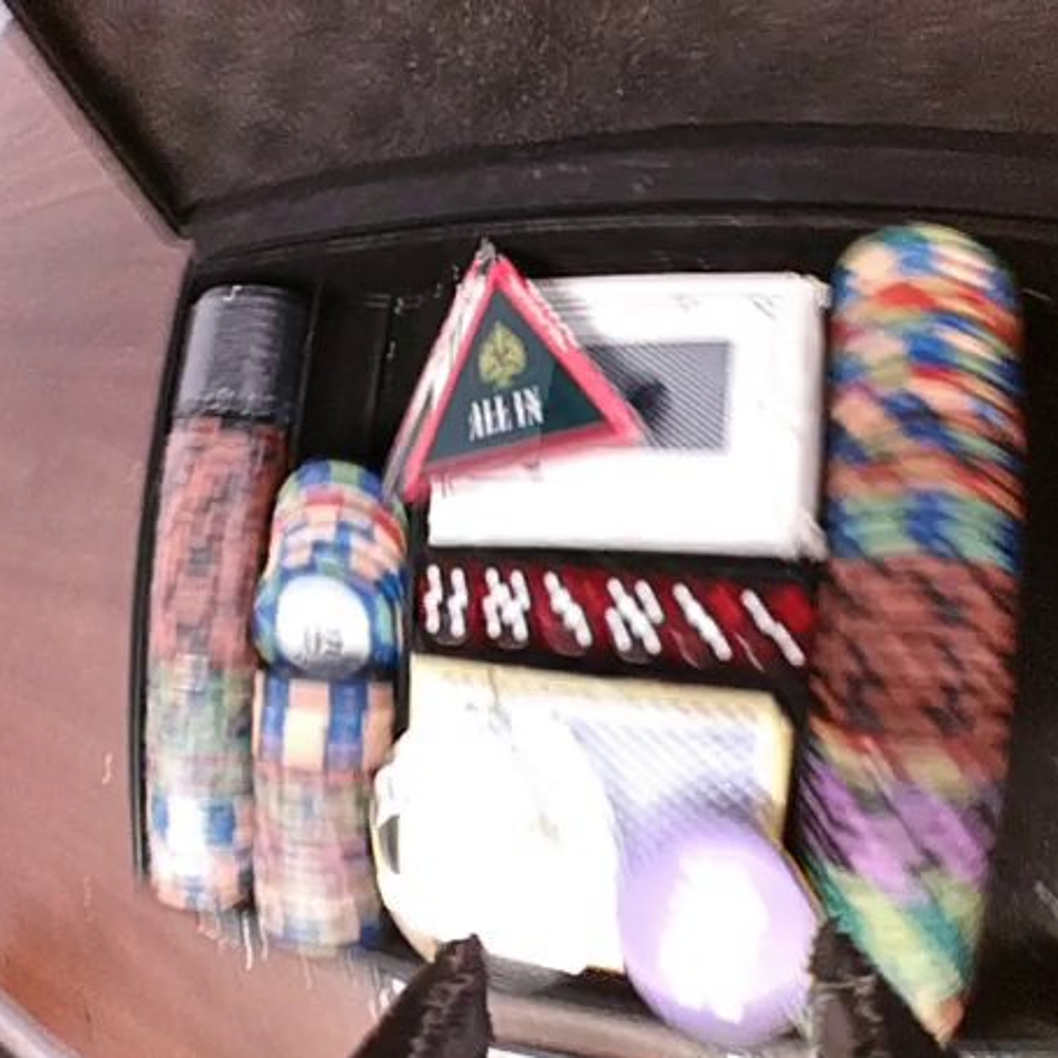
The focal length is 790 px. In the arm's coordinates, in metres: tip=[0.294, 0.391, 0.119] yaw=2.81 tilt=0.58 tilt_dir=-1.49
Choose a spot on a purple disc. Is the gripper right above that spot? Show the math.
Purple disc: at (719, 919)
Going straight down, the gripper lands at: (727, 850)
Error right in the picture ≈ -0.002 m
Error up in the picture ≈ -0.016 m
Picture right, in the arm's axes = (cos(yaw), sin(yaw)) = (cos(2.81), sin(2.81)) = (-0.946, 0.326)
Picture up, in the arm's axes = (-sin(yaw), cos(yaw)) = (-0.326, -0.946)
Move = error right × picture right + error up × picture up = -0.002 × (-0.946, 0.326) + (-0.016) × (-0.326, -0.946) = (0.007, 0.014) m
Goal = tip + move = (0.294, 0.391) + (0.007, 0.014) = (0.301, 0.405) m
Length of the move = √(0.007² + 0.014²) = 0.016 m
Lined up (within 0.02 m)? 0.016 < 0.02, so yes
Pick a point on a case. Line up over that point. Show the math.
Case: at (331, 145)
Going straight down, the gripper lands at: (727, 850)
Error right in the picture ≈ -0.101 m
Error up in the picture ≈ 0.179 m
Picture right, in the arm's axes = (cos(yaw), sin(yaw)) = (cos(2.81), sin(2.81)) = (-0.946, 0.326)
Picture up, in the arm's axes = (-sin(yaw), cos(yaw)) = (-0.326, -0.946)
Move = error right × picture right + error up × picture up = -0.101 × (-0.946, 0.326) + 0.179 × (-0.326, -0.946) = (0.037, -0.202) m
Goal = tip + move = (0.294, 0.391) + (0.037, -0.202) = (0.331, 0.189) m
Length of the move = √(0.037² + (-0.202)²) = 0.205 m
Lined up already (within 0.02 m)? 0.205 ≥ 0.02, so no
